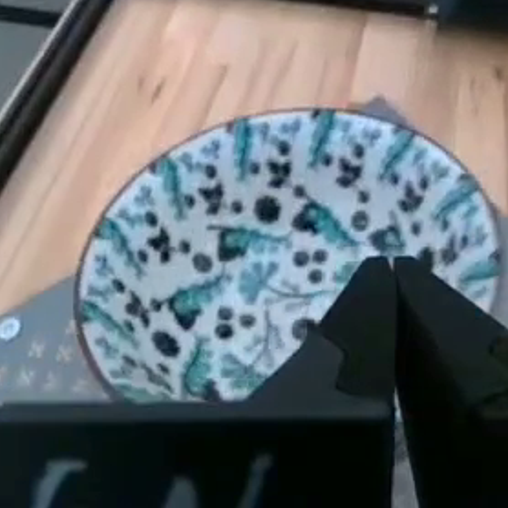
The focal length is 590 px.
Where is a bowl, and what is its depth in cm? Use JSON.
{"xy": [302, 190], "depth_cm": 20.9}
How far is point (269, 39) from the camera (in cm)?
54.6
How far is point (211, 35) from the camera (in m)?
0.548
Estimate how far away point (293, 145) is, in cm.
20.1
